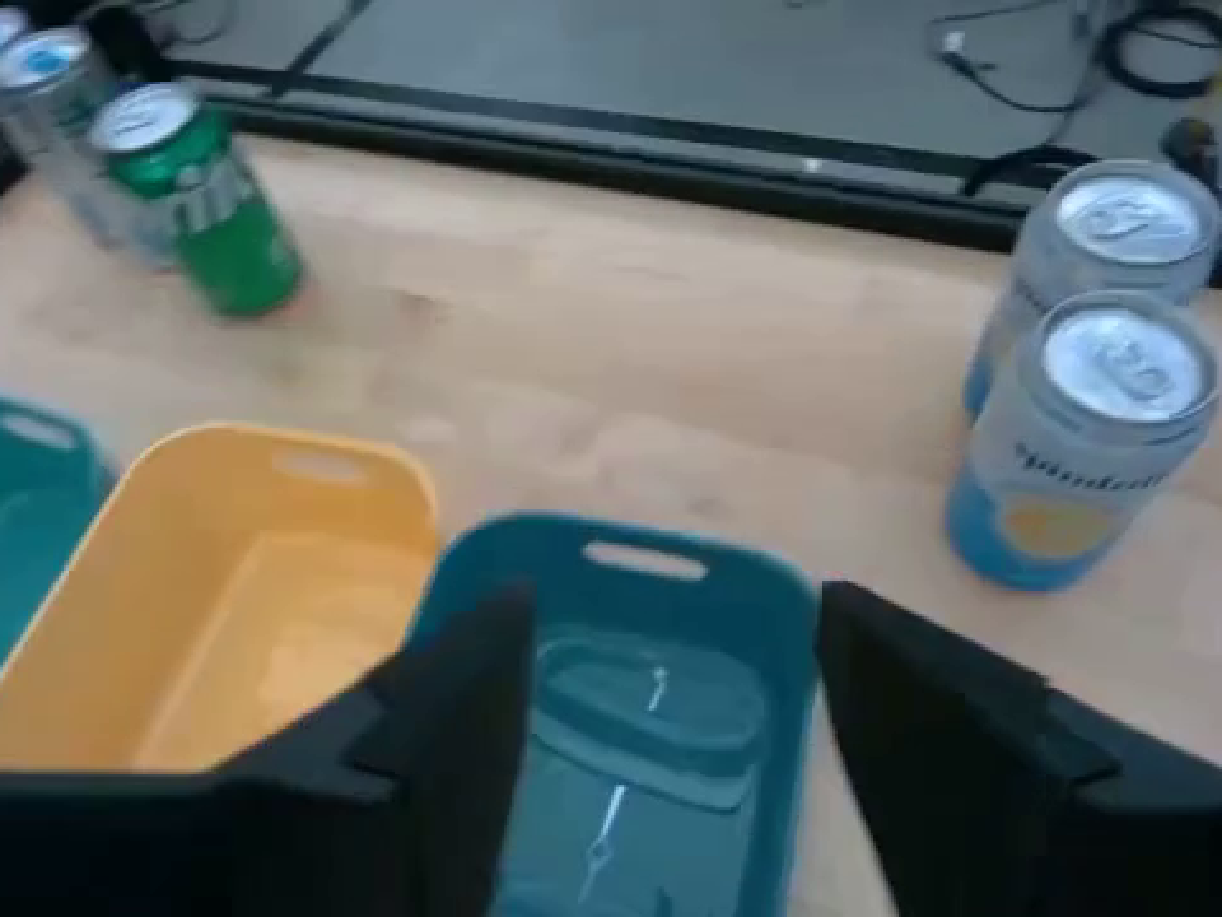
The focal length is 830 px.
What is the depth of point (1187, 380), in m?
0.263
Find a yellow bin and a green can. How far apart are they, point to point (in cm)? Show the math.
Yellow bin: pixel (238, 589), depth ≈ 40.2 cm
Green can: pixel (159, 136), depth ≈ 40.6 cm
Gap in the image plane ≈ 22.8 cm
Depth gap = 40.6 - 40.2 = 0.4 cm
Straight-line distance = √(gap in the image plane² + depth gap²) = √(22.8² + 0.4²) = 22.8 cm
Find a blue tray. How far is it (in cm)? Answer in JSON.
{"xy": [675, 671], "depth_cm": 34.7}
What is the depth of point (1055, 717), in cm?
6.8
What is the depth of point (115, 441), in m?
0.465
